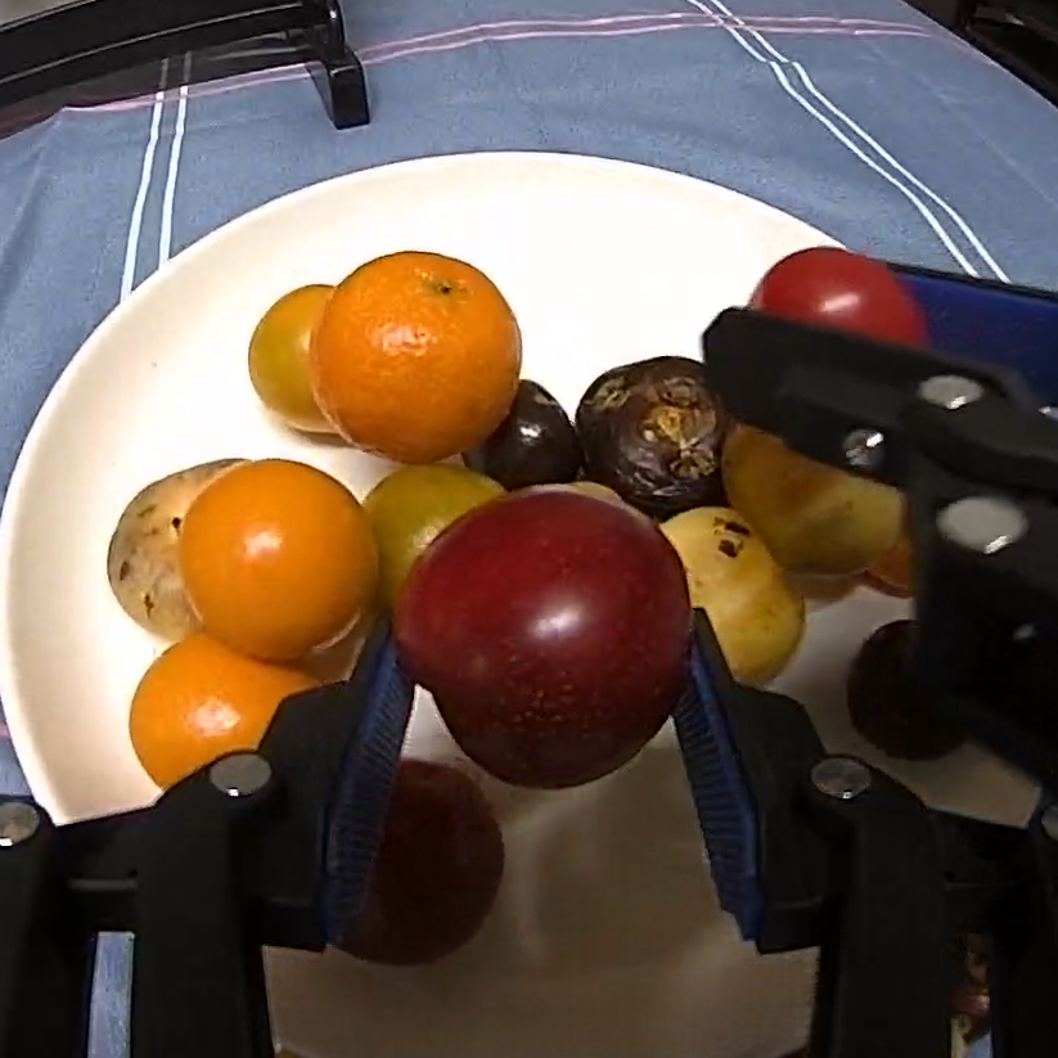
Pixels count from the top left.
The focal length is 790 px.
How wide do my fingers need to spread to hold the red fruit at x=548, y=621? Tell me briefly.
Best guess: 3.7 centimetres.
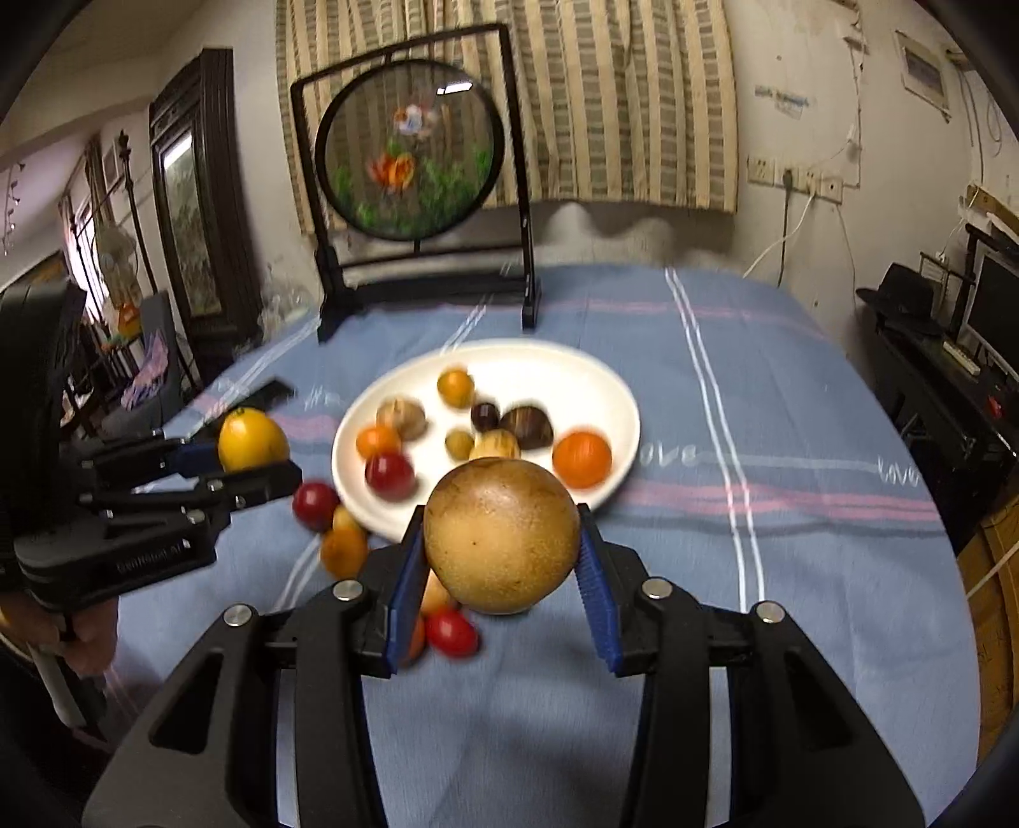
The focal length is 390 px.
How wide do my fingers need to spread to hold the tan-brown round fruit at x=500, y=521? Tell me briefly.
Best guess: 4.1 centimetres.
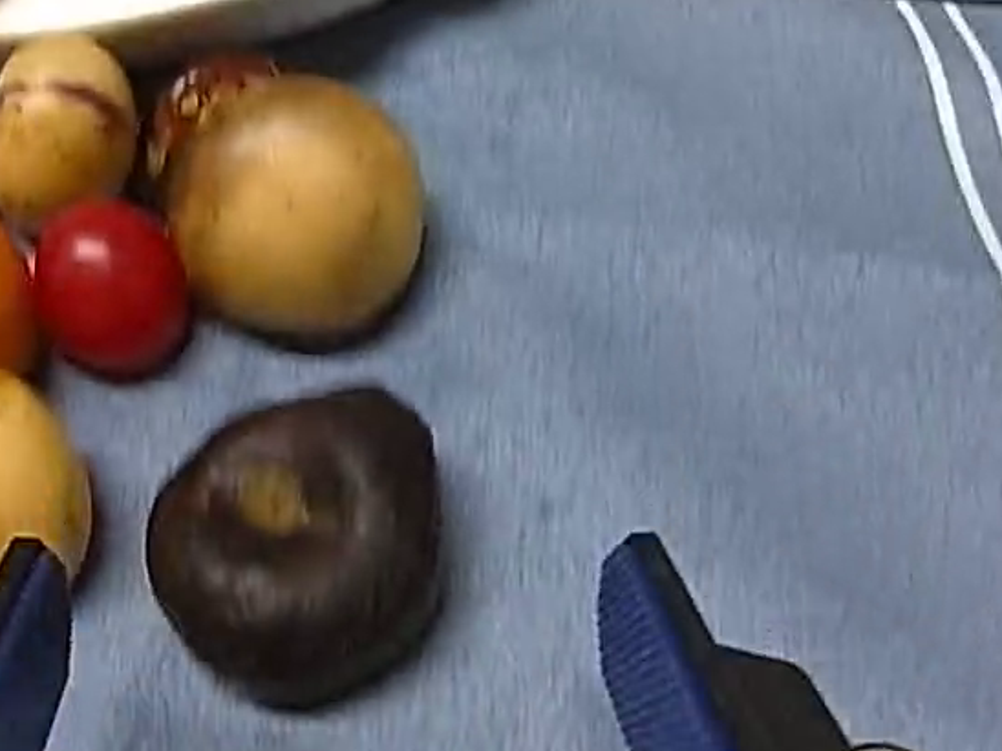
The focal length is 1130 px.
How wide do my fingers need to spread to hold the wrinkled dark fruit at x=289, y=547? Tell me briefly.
Best guess: 4.0 centimetres.
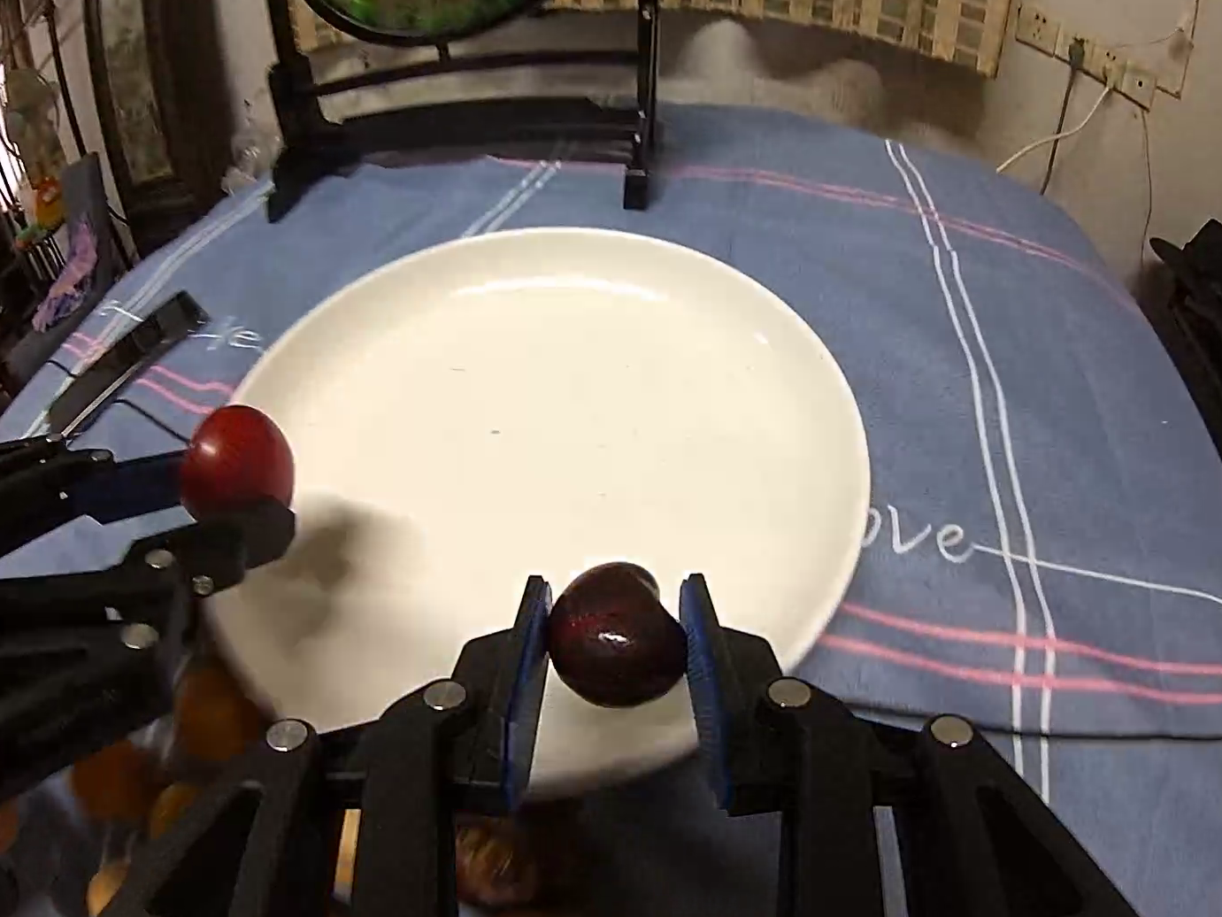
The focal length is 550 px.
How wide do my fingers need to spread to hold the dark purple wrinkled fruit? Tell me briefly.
Best guess: 2.5 centimetres.
